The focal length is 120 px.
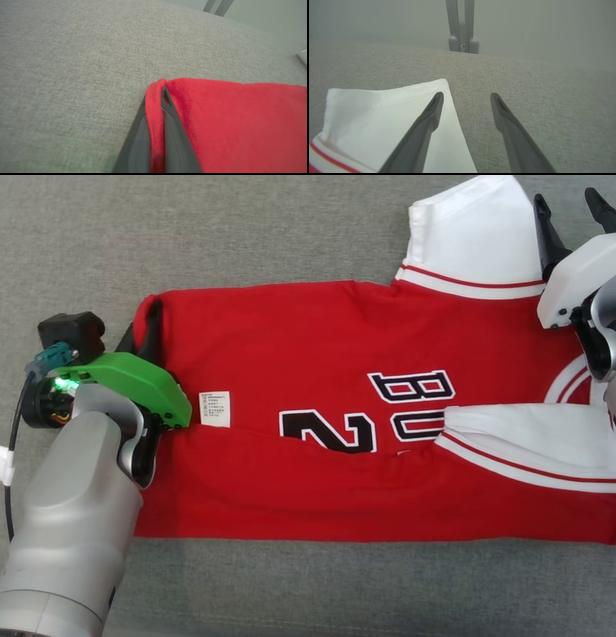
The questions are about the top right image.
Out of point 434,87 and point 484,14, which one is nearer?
point 434,87

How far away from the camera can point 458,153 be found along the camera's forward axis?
0.380ft

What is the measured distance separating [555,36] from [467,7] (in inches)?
12.67

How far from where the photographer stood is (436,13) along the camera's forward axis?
432mm

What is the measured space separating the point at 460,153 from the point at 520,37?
45.3 centimetres

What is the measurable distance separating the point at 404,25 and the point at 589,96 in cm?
60.1

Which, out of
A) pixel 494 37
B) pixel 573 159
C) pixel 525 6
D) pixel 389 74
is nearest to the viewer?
pixel 573 159

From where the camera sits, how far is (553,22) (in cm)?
37.1

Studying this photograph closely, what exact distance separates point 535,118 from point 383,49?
1.011 feet

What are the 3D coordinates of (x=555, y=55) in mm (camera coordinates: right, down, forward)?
(366, -117, 448)

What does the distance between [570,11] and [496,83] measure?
1.272 ft

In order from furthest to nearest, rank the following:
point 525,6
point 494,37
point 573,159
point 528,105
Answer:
point 494,37
point 525,6
point 528,105
point 573,159

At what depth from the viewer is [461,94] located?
0.165 metres

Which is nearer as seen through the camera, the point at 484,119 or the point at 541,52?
the point at 484,119

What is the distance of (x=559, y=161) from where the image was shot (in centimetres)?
11.1

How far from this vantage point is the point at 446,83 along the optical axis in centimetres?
17.7

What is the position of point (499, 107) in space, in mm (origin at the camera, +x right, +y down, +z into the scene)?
(28, 16, 86)

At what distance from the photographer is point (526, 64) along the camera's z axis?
21.8 centimetres

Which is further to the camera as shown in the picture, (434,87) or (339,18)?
(339,18)

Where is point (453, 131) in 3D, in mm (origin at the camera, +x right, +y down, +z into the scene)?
(-9, 50, 129)

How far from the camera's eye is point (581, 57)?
0.432 m

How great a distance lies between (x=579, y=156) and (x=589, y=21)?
453 millimetres

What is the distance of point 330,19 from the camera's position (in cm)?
53.1
